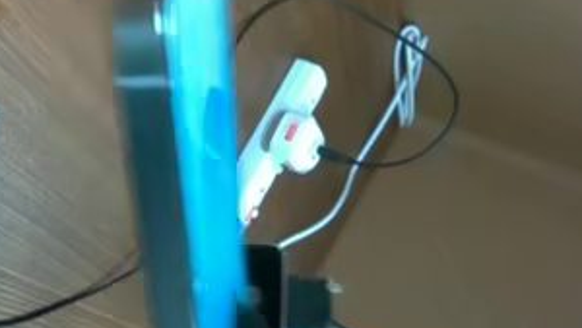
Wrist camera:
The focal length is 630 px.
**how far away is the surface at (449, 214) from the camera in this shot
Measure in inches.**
about 39.6 in

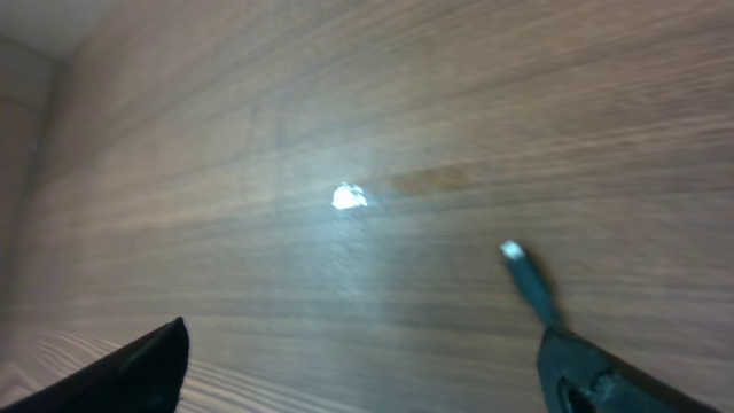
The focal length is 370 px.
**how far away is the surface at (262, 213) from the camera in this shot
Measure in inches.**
about 11.6 in

